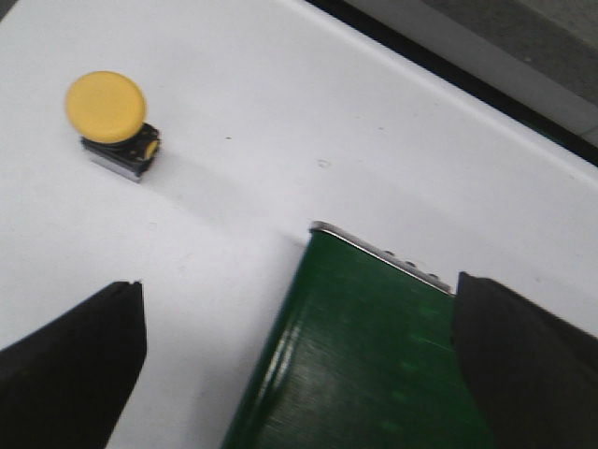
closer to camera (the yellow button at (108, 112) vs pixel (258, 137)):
The yellow button at (108, 112).
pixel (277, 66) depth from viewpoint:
342 mm.
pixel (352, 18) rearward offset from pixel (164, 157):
62 mm.
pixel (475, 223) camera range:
345 mm.
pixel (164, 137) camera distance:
308 mm.
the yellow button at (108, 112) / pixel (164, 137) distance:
79 mm.
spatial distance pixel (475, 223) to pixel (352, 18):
186 mm.
